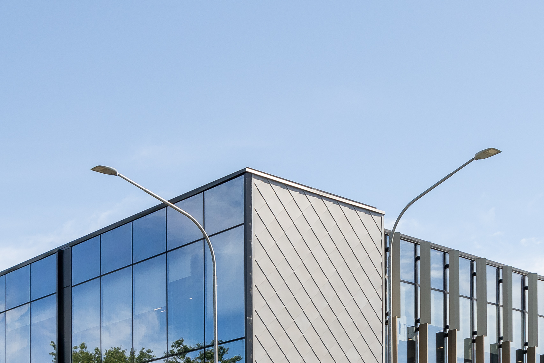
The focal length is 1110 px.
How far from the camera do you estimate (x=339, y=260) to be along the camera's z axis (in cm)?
3566

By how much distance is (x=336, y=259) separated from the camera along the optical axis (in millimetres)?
35566

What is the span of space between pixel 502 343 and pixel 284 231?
53.2ft

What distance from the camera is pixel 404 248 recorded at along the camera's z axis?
138ft

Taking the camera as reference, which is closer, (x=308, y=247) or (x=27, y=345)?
(x=308, y=247)

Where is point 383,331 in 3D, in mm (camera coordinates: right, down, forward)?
(3725, 5001, 36697)

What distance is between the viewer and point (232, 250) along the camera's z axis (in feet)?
109

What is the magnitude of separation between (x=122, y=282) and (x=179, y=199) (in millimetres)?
3987

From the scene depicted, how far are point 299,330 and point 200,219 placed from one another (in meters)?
4.74

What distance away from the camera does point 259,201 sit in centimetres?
3323

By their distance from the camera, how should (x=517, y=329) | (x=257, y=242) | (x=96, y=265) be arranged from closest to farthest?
(x=257, y=242) → (x=96, y=265) → (x=517, y=329)

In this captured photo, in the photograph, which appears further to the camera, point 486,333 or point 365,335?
point 486,333

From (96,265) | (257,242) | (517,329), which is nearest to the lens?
(257,242)

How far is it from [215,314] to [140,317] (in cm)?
717

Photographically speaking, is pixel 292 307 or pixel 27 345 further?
pixel 27 345

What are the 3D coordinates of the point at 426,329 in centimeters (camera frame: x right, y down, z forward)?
(595, 571, 4235)

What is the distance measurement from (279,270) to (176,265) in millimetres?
3841

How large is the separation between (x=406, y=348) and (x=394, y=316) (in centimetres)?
150

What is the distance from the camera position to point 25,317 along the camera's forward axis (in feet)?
141

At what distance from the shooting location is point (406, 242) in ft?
139

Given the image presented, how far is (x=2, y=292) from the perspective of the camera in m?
44.7

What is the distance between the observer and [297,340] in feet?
110

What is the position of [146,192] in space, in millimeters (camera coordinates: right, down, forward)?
(-3314, 290, 29279)
